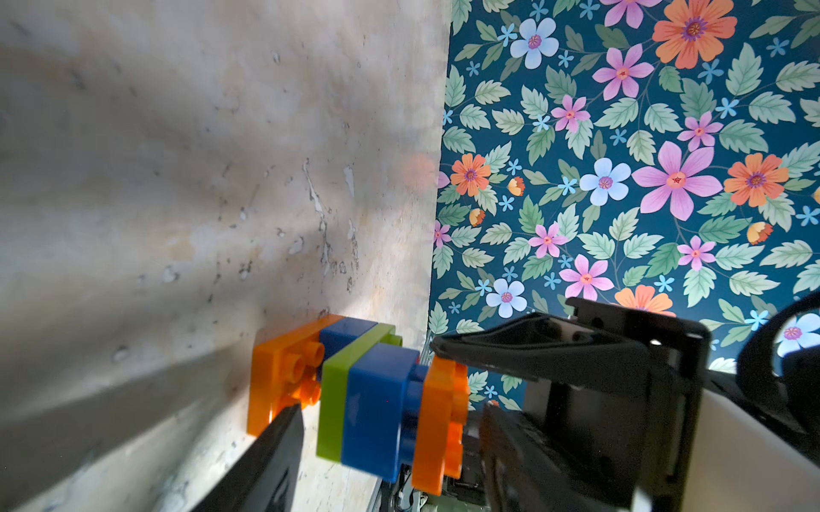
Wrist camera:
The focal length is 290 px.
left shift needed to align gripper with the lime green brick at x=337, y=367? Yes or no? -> yes
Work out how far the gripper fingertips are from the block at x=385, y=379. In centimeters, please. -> 1.8
